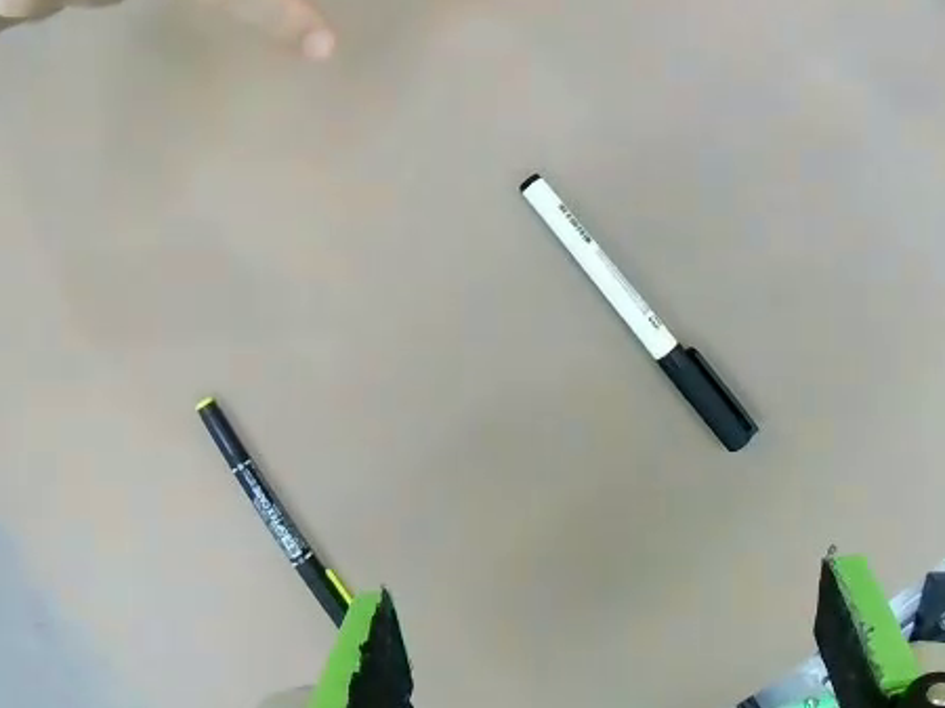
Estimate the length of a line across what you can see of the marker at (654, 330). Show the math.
Real span ≈ 13.7 cm
Edge pixels: (528, 179), (747, 442)
Apparent span = √((747 - 528)² + (442 - 179)²) = 342 px
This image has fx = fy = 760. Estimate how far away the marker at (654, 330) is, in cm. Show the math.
Depth = focal length · real span / apparent span = 760 · 13.7 / 342 = 30.4 cm
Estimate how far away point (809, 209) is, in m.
0.290
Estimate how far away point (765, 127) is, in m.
0.285
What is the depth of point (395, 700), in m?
0.125
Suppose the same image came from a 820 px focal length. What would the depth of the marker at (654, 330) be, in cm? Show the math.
Depth = focal length · real span / apparent span = 820 · 13.7 / 342 = 32.8 cm
